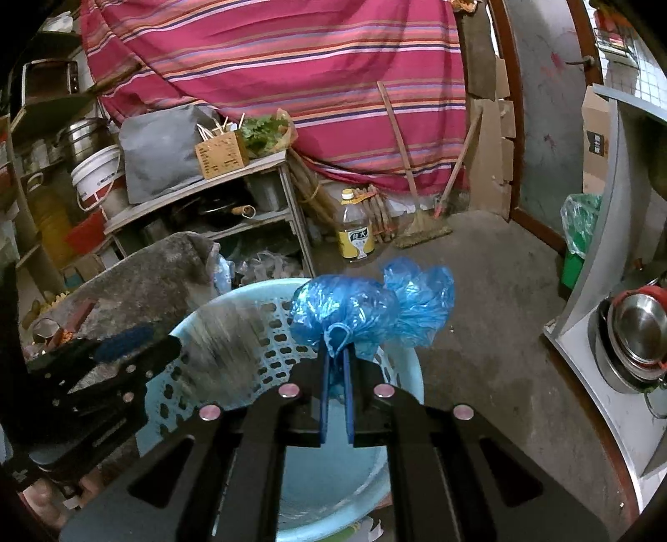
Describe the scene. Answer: A gripper holds a crumpled blue plastic bag above a light blue plastic basket in a cluttered room. Shelves with pots and containers stand on the left, and a striped pink cloth hangs at the back. Two brooms lean against the cloth, and metal pans sit on a white shelf to the right.
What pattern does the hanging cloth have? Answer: It has horizontal stripes on a pink background.
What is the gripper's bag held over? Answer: It is held over a light blue plastic basket.
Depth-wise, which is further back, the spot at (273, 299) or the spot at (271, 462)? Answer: the spot at (273, 299)
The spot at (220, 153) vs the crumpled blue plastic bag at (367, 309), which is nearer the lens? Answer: the crumpled blue plastic bag at (367, 309)
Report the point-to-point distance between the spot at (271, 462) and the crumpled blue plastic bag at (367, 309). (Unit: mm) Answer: 85 mm
